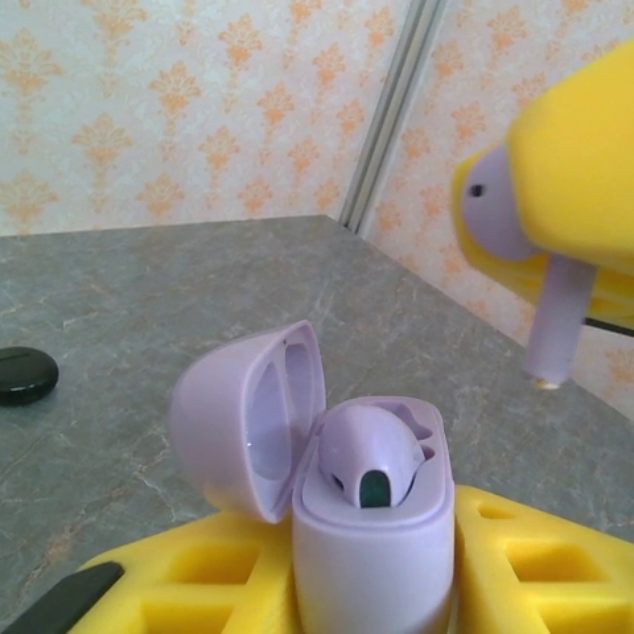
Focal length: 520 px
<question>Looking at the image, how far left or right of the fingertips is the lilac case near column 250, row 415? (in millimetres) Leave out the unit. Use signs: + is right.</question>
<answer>-16</answer>
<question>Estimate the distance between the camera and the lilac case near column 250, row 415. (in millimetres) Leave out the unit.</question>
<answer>62</answer>
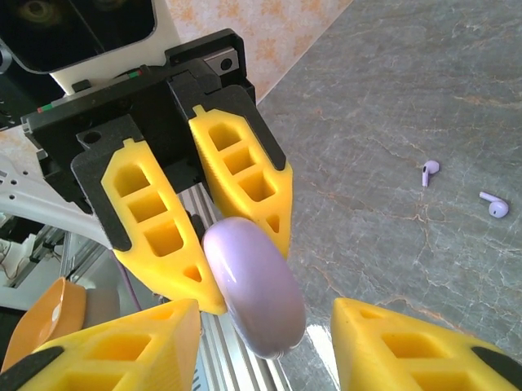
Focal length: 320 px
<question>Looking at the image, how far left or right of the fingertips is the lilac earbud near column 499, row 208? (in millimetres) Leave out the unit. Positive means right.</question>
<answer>228</answer>
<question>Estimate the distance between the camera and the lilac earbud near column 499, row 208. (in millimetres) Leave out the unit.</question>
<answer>307</answer>
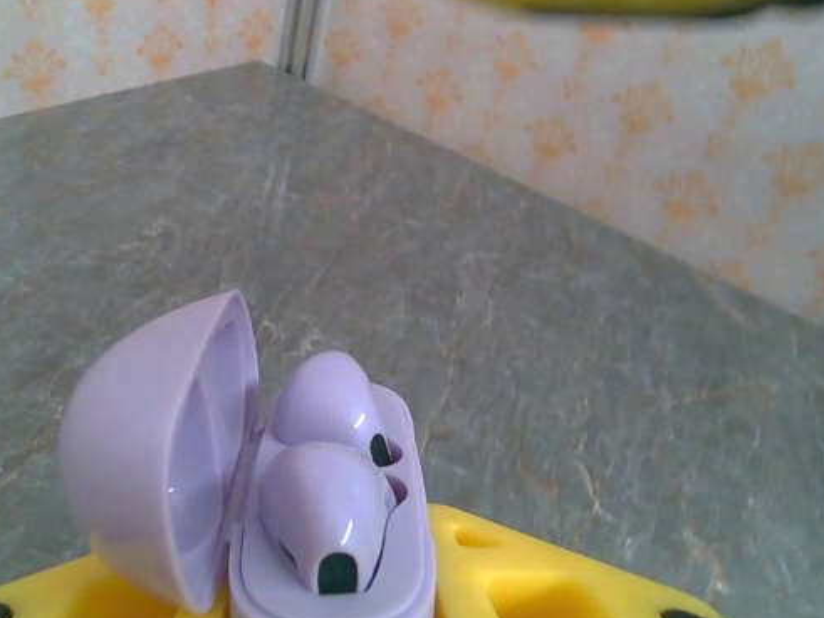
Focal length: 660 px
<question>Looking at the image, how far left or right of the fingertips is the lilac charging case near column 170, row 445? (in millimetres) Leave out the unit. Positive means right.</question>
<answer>-15</answer>
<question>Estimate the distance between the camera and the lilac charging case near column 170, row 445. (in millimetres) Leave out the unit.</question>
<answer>60</answer>
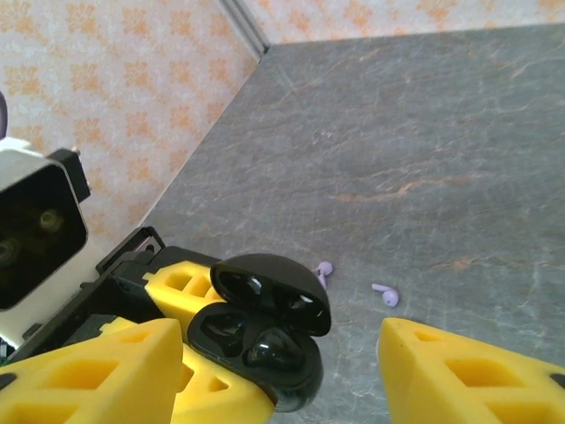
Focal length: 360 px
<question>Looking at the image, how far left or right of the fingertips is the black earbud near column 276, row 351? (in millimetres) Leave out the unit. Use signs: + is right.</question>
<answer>-1</answer>
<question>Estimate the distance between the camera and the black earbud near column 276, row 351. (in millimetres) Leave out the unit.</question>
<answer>112</answer>
